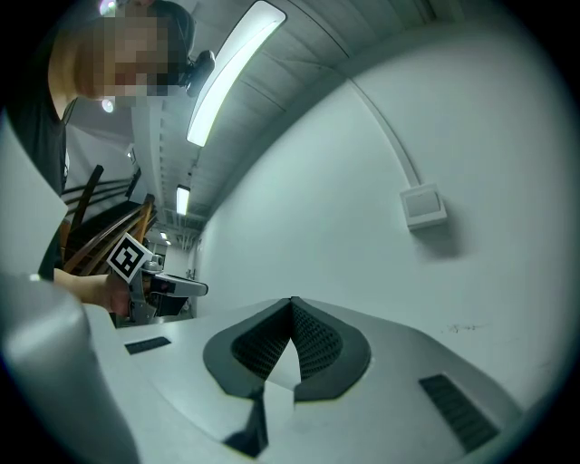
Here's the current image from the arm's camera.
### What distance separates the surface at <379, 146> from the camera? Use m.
0.347

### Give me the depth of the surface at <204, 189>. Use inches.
88.7

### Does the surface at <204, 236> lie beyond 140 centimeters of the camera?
Yes.

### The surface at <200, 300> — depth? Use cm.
186.4

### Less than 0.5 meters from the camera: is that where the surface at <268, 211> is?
No.

